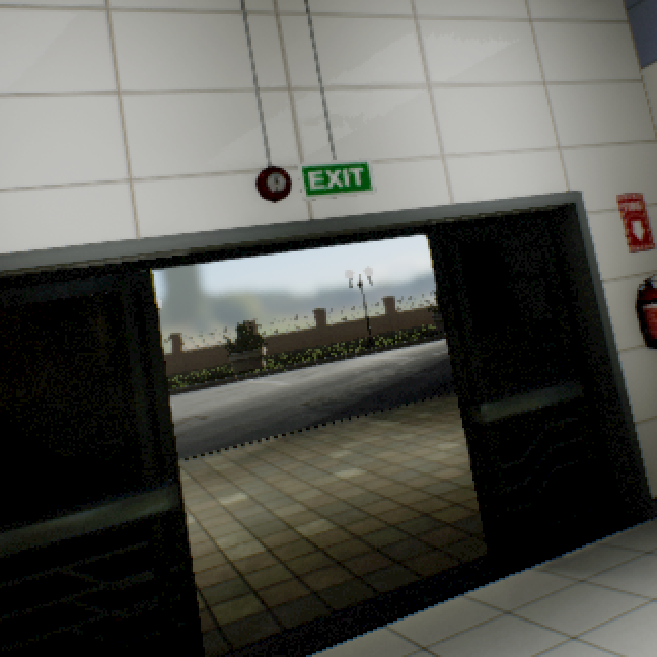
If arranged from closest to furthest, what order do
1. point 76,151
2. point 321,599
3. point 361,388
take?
point 76,151, point 321,599, point 361,388

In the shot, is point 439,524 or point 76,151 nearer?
point 76,151

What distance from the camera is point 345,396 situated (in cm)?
1393

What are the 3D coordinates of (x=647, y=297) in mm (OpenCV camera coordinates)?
(2247, -245, 4537)

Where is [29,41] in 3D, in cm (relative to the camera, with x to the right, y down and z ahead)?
(-159, -153, 328)

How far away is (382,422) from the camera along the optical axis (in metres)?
9.98

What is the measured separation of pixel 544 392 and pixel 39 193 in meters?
3.38

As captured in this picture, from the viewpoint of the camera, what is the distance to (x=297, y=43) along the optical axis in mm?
3829

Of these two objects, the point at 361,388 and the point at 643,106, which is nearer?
the point at 643,106

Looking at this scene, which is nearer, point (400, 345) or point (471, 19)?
point (471, 19)

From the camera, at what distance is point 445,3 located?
167 inches

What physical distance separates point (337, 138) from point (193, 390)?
19794 millimetres

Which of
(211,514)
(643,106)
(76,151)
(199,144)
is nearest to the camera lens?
(76,151)

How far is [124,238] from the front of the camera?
344 cm

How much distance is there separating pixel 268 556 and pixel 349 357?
19.9m

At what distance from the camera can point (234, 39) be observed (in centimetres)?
369

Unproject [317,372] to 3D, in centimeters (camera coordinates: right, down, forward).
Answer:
(-34, 124, 2136)

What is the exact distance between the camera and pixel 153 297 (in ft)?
12.2

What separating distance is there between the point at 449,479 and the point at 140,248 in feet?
13.2

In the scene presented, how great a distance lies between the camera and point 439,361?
17575 millimetres

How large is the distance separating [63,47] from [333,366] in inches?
771

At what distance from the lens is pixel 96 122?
11.1ft

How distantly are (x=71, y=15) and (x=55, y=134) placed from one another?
0.70 m
